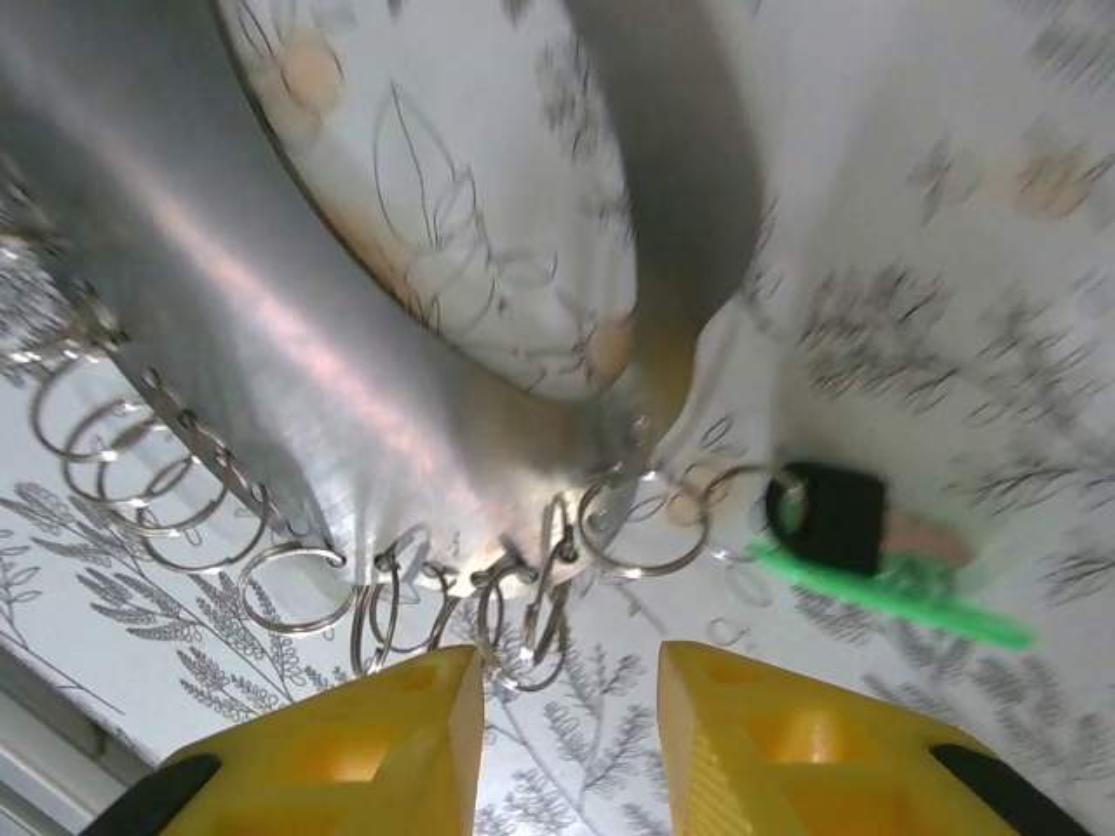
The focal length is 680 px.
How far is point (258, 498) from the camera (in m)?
0.14
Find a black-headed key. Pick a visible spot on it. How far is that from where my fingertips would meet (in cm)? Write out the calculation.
Where the fingertips would meet: at (571, 676), depth ≈ 9.3 cm
Black-headed key: at (833, 521), depth ≈ 11.9 cm
Ahead = object depth − fingertip depth = 11.9 − 9.3 = 2.6 cm
Right of the fingertips ≈ 4.7 cm
Down from the fingertips ≈ -1.7 cm
Straight-line distance = √(ahead² + right² + down²) = √(2.6² + 4.7² + (-1.7)²) = 5.6 cm
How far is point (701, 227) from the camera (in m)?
0.11
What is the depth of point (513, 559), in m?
0.14
